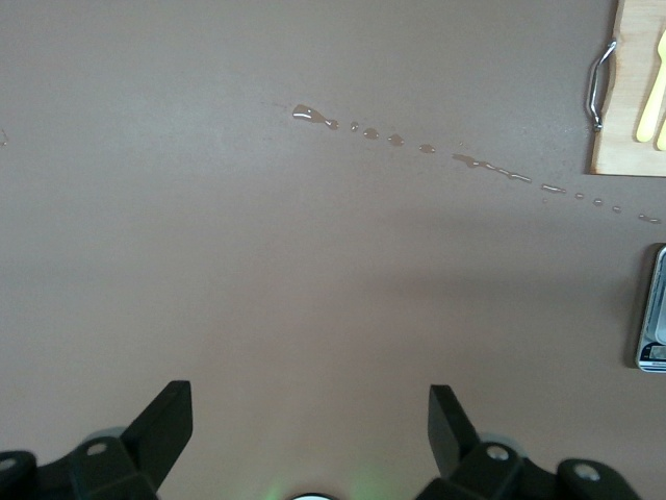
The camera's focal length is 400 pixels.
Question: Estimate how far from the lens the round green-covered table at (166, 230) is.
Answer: I can't spot any round green-covered table.

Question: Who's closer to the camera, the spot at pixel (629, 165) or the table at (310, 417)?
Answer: It's the spot at pixel (629, 165).

